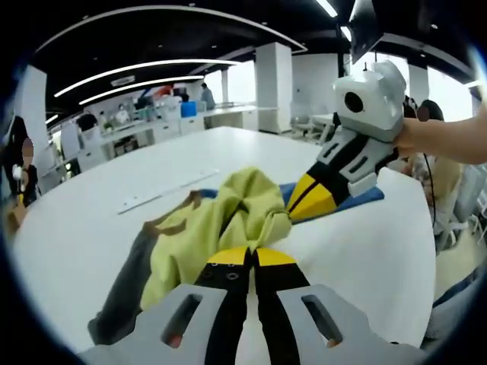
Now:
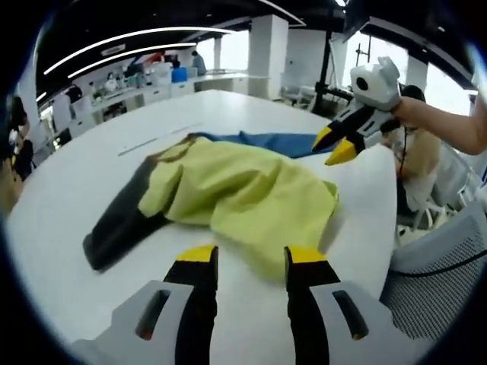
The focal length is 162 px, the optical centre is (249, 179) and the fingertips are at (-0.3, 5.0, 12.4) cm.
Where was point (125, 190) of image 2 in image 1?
[124, 274]
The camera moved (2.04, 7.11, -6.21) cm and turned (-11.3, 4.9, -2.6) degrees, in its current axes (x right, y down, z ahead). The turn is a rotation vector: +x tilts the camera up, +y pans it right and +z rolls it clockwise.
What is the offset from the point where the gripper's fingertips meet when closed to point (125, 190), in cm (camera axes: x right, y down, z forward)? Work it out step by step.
In image 1: (124, 274)
Lens distortion: too large to triangulate
Estimated depth ~ 20.8 cm
Right of the camera ~ -20.4 cm
Down from the camera ~ 1.8 cm
From the fingertips = (right, down, depth) - fingertips = (-20.4, 1.8, 20.8) - (-0.3, 5.0, 12.4) = (-20.1, -3.2, 8.4) cm
Between the fingers? no
